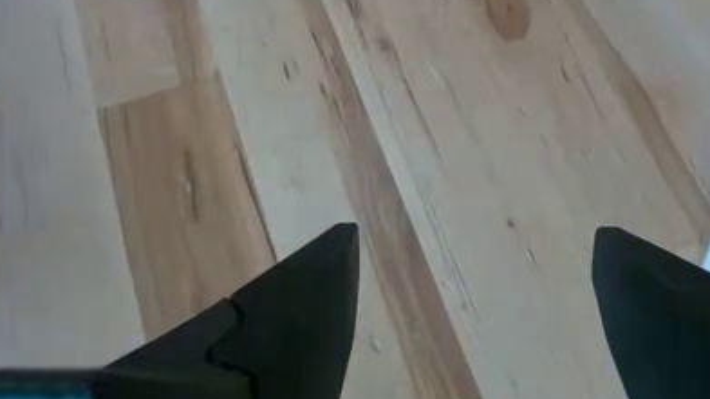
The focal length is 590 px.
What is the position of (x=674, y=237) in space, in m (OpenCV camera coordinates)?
(0.107, 0.013, 0.185)

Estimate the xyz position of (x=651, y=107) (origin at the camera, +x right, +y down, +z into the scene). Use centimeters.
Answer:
(10.8, -3.3, 20.0)

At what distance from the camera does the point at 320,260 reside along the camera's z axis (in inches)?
3.58

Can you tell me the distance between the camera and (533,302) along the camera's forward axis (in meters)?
0.182

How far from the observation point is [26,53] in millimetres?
223

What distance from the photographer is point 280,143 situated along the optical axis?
0.206 metres

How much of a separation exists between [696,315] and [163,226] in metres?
0.166

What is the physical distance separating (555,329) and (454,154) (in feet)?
0.217

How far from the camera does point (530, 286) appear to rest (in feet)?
0.603

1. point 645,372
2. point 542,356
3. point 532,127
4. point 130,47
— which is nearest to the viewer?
point 645,372

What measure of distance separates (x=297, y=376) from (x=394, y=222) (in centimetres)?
12.1

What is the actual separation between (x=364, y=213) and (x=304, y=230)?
2.0 centimetres

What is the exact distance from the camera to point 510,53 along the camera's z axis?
21.1 centimetres

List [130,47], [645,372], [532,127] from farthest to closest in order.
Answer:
[130,47] → [532,127] → [645,372]

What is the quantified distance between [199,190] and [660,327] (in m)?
0.156

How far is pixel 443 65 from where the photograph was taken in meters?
0.211

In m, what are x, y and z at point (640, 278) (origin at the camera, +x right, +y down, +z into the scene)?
(0.043, 0.012, 0.084)

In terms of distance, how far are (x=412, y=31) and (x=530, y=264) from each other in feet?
0.317

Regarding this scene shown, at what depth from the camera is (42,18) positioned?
228mm

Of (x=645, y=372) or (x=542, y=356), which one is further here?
(x=542, y=356)

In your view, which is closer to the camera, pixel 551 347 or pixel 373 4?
pixel 551 347

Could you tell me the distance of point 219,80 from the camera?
0.215 m

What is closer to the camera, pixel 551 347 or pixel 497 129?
pixel 551 347
